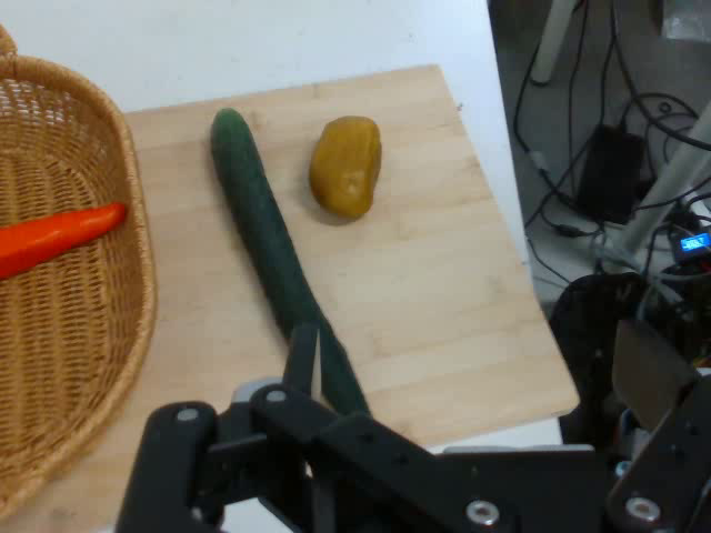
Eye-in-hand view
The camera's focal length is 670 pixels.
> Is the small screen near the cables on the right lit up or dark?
Lit up
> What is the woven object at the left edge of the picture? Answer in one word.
Basket
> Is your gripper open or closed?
Wide open
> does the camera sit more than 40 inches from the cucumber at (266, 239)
No
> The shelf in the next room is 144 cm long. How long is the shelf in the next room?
144 cm
